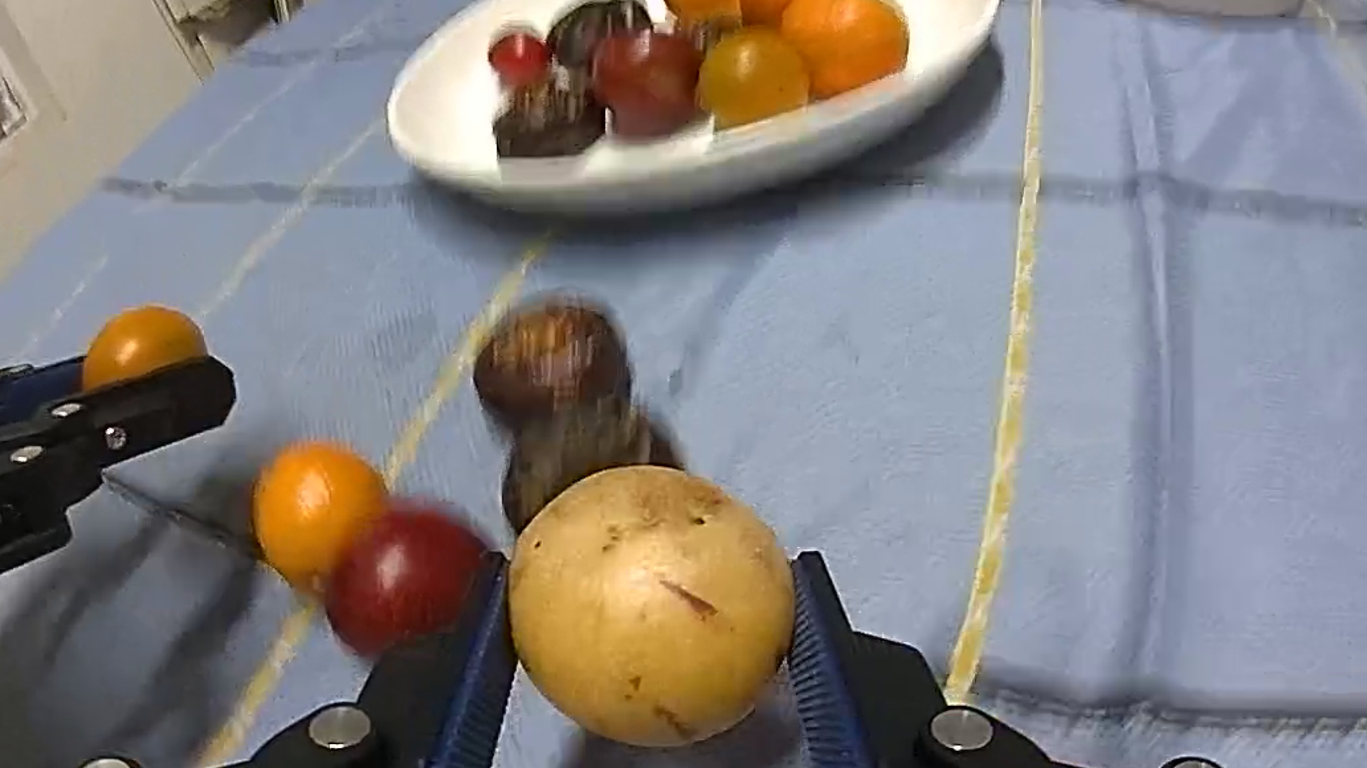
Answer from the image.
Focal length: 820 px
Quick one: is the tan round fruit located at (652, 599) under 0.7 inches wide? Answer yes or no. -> no
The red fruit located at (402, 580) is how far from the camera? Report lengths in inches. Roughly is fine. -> approximately 6 inches
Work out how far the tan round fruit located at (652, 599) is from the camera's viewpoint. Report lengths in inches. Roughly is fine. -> approximately 4 inches
